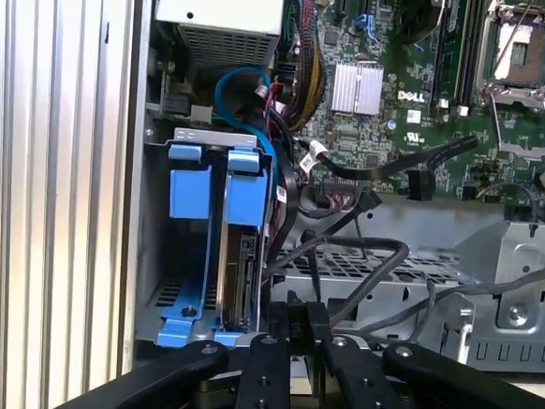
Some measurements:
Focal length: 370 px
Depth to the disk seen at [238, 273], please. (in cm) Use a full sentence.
From the viewpoint of this photo, the disk seen at [238, 273] is 20.7 cm away.
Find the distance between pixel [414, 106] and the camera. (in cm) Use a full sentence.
Looking through the camera, pixel [414, 106] is about 34.6 cm away.
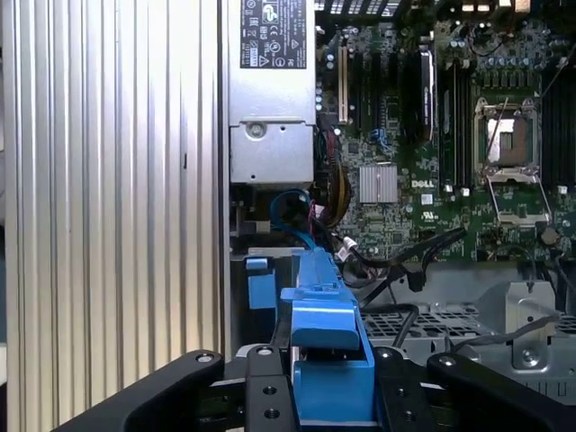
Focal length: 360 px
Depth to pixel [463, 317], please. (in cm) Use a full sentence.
From the viewpoint of this photo, pixel [463, 317] is 40.6 cm away.
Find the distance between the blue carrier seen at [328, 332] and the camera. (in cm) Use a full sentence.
Looking through the camera, the blue carrier seen at [328, 332] is about 10.6 cm away.
